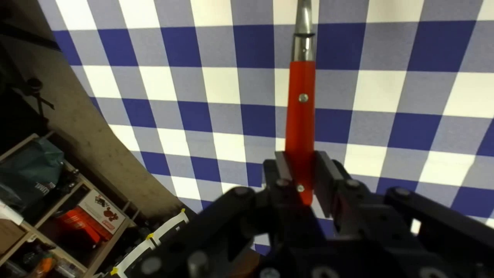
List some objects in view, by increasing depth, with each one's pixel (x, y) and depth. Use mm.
1. blue white checkered tablecloth: [196, 90]; 332 mm
2. dark green bag: [28, 175]; 1361 mm
3. wooden shelf: [101, 253]; 1472 mm

